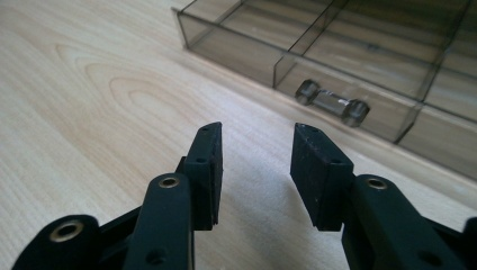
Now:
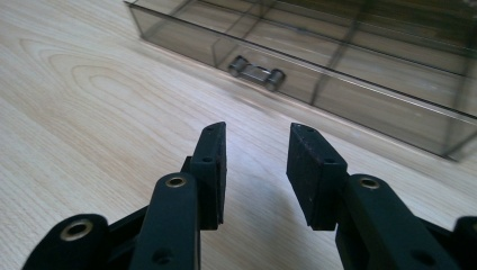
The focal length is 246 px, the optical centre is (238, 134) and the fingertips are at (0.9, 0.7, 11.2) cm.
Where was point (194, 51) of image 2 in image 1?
[246, 67]
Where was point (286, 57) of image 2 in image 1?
[369, 86]
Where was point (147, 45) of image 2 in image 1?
[193, 57]
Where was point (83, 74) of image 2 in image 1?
[122, 89]
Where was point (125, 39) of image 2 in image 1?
[167, 49]
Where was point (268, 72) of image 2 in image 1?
[345, 102]
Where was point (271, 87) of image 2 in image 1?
[352, 121]
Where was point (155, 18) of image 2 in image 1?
[202, 27]
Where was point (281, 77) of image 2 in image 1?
[365, 110]
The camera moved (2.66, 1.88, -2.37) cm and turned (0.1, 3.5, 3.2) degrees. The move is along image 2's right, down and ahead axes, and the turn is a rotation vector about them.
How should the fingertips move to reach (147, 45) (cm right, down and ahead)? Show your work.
In image 1: (193, 57)
Lens distortion: small
Corrected for the turn = (193, 57) rotated by (-0.1, -3.5, -3.2) degrees = (173, 60)
Parallax in x = 173 − 147 = 26 px
Pixels from centre = 173 − 238 = -65 px
Depth = (focal length × move right − pixels from centre × move ahead) ÷ parallax = (246 × 2.66 − (-65) × (-2.37)) ÷ 26 = (654.36 − 154.05) ÷ 26 = 500.31 ÷ 26 = 19.2 cm
Right of the camera = (x − centre x) × depth ÷ focal length = (147 − 238) × 19.2 ÷ 246 = -7.1 cm
Down from the camera = (y − centre y) × depth ÷ focal length = (45 − 134) × 19.2 ÷ 246 = -6.9 cm
From the fingertips = (right, down, depth) − fingertips = (-7.1, -6.9, 19.2) − (0.9, 0.7, 11.2) = (-8.0, -7.6, 8.0) cm
If I closed now, would that point be between the fingertips? no
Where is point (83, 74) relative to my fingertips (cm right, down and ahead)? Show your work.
In image 1: (122, 89)
Lens distortion: small
Corrected for the turn = (122, 89) rotated by (-0.1, -3.5, -3.2) degrees = (101, 95)
Parallax in y = 95 − 74 = 21 px
Pixels from centre = 95 − 134 = -39 px
Depth = (focal length × move down − pixels from centre × move ahead) ÷ parallax = (246 × 1.88 − (-39) × (-2.37)) ÷ 21 = (462.48 − 92.43) ÷ 21 = 370.05 ÷ 21 = 17.6 cm
Right of the camera = (x − centre x) × depth ÷ focal length = (83 − 238) × 17.6 ÷ 246 = -11.1 cm
Down from the camera = (y − centre y) × depth ÷ focal length = (74 − 134) × 17.6 ÷ 246 = -4.3 cm
From the fingertips = (right, down, depth) − fingertips = (-11.1, -4.3, 17.6) − (0.9, 0.7, 11.2) = (-12.0, -5.0, 6.4) cm
If I closed now, would that point be between the fingertips? no
